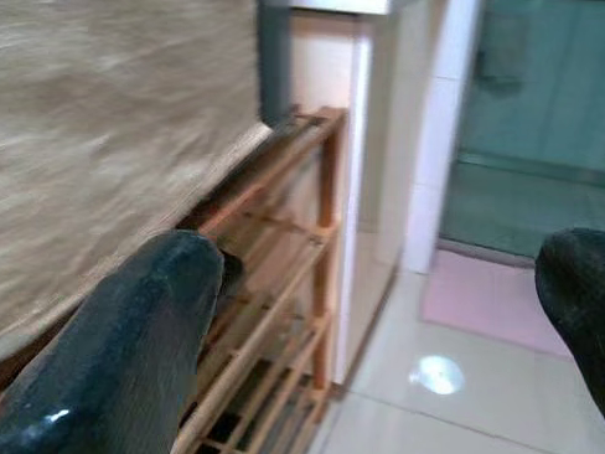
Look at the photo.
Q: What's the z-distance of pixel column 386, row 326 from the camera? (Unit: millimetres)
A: Its depth is about 1085 mm.
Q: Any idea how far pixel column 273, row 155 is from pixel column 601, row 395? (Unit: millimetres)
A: That's roughly 464 mm.
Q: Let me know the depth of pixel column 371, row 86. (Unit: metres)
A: I'd estimate 0.655 m.
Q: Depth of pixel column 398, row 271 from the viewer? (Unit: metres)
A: Estimated at 1.229 m.
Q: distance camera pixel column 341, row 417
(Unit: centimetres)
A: Roughly 93.0 cm.
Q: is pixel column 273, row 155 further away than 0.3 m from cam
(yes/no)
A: Yes.
